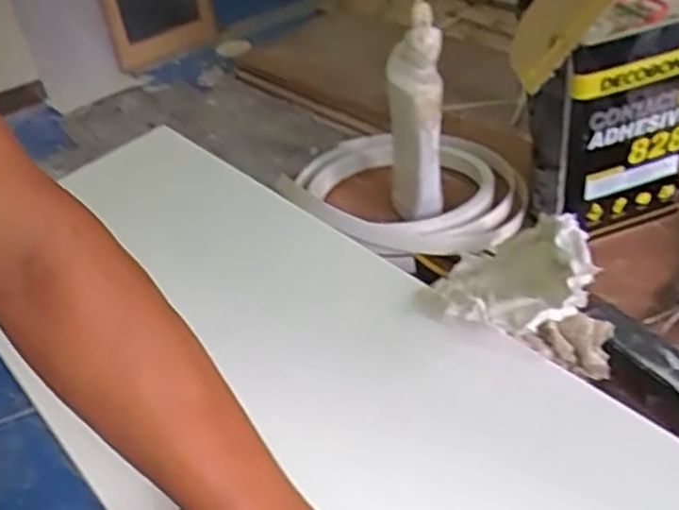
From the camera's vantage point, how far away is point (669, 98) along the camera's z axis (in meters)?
0.711

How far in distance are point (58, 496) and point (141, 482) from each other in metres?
1.135

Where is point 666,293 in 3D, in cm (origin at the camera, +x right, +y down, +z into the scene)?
(32.7, 3.8, 72.3)

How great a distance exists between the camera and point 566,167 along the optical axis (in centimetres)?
79.7

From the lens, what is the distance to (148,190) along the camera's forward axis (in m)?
1.065

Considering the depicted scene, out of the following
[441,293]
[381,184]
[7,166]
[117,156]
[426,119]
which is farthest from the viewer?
[117,156]

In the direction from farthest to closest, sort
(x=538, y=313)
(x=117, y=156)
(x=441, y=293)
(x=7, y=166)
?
(x=117, y=156) > (x=441, y=293) > (x=538, y=313) > (x=7, y=166)

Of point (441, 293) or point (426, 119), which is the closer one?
point (441, 293)

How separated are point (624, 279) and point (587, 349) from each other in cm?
17.4

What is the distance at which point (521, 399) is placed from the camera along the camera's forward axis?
664 millimetres

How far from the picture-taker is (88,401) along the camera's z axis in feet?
1.411

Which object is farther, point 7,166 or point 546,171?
point 546,171

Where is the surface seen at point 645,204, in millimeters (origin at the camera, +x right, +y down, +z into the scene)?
(340, -56, 804)

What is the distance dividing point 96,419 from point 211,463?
7.8 cm

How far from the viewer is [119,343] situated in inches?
16.30

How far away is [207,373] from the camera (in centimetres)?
43.7

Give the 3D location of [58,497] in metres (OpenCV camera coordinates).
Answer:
(-0.600, 0.518, 1.600)

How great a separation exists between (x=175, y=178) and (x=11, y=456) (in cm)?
100.7

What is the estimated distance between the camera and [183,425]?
0.410 metres

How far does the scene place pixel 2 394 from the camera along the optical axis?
1.761 meters

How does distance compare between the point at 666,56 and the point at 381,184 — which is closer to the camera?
the point at 666,56

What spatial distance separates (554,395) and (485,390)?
76mm

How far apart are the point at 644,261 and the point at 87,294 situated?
60.2 cm
